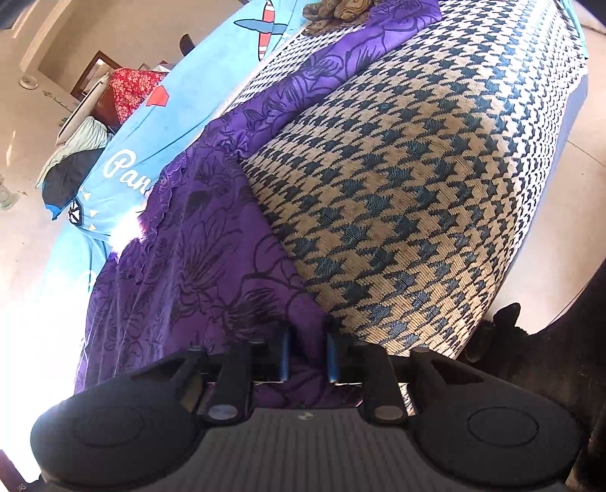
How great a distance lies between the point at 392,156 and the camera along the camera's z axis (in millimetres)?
172

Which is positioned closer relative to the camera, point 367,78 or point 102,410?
point 102,410

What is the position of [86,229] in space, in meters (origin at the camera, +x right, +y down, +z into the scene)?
(-0.510, -0.077, 0.512)

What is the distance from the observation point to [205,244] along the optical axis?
225 mm

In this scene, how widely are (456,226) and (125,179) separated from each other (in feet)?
2.085

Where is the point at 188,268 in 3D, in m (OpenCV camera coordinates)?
(-0.096, 0.005, 0.220)

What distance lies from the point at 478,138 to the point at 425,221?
0.080 m

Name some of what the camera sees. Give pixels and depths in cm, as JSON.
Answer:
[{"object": "purple garment", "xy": [197, 242], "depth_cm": 23.1}]

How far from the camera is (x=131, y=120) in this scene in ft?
1.620

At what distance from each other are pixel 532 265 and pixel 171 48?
4.157 metres

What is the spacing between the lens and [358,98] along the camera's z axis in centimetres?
21.5

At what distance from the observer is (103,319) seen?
398mm

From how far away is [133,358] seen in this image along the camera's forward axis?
0.862ft

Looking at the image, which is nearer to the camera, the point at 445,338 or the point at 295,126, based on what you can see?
the point at 445,338

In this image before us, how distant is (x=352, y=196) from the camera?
17.6 centimetres

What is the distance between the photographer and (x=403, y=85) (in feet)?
0.617

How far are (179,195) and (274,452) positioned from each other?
41.9cm
